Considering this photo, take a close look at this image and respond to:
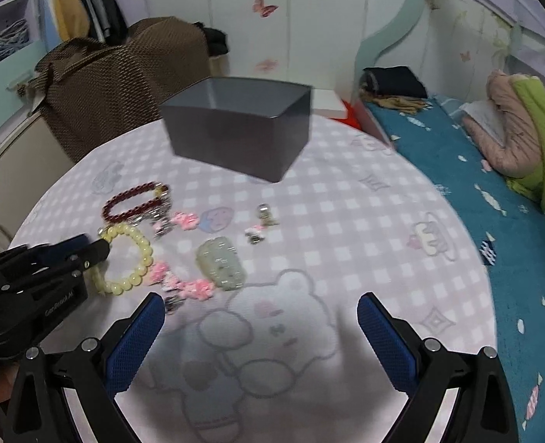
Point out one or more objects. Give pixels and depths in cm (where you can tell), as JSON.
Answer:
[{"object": "grey box", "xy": [238, 126], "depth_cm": 19.1}, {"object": "jewelry", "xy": [218, 262], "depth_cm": 16.5}, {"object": "teal cover", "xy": [494, 192]}]

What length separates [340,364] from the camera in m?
0.123

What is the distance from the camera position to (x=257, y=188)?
0.724 feet

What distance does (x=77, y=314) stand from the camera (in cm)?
13.7

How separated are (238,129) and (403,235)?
0.548ft

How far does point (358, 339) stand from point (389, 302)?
0.036m

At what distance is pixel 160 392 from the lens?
10.9 cm

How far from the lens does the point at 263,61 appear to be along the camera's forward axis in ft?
3.571

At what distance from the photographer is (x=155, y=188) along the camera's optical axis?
224 mm

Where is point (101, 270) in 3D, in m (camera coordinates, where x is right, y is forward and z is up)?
(-0.147, 0.165, -0.042)

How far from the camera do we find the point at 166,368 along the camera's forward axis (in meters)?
0.120

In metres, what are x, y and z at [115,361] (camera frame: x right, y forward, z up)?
(-0.052, 0.057, -0.047)

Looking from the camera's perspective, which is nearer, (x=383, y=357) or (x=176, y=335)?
(x=383, y=357)

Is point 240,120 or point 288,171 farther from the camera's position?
point 288,171

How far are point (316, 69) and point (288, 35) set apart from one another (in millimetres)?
247

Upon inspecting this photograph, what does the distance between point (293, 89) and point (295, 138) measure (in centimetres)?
5.7

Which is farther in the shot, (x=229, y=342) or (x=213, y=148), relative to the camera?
(x=213, y=148)

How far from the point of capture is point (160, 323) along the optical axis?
0.326 feet
